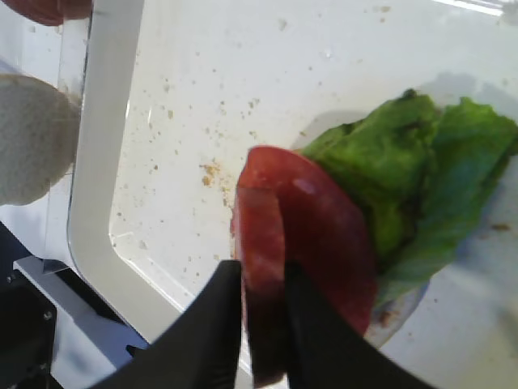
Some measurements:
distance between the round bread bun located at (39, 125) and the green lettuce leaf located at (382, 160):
0.214 meters.
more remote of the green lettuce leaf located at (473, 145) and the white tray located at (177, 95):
The white tray.
